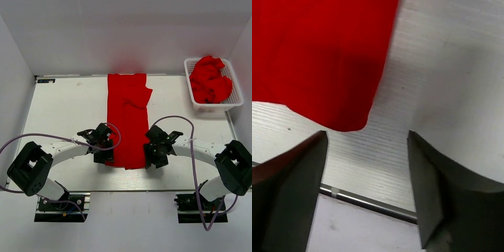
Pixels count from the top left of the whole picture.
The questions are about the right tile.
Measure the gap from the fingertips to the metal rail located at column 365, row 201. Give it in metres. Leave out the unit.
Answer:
0.102
